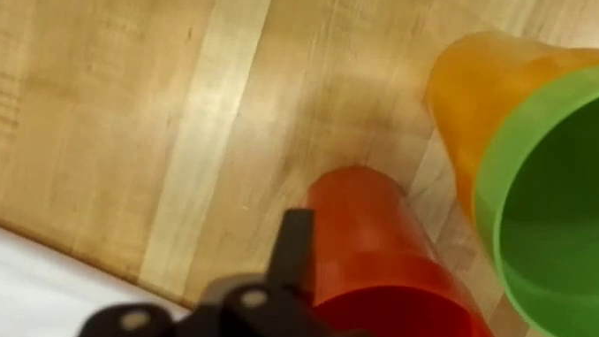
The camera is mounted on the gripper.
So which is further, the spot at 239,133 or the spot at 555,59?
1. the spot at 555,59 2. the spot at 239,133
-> 2
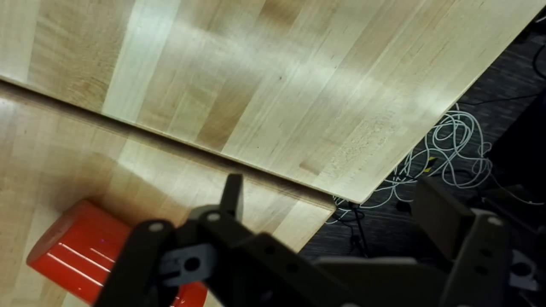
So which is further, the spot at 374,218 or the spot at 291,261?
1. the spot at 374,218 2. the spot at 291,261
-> 1
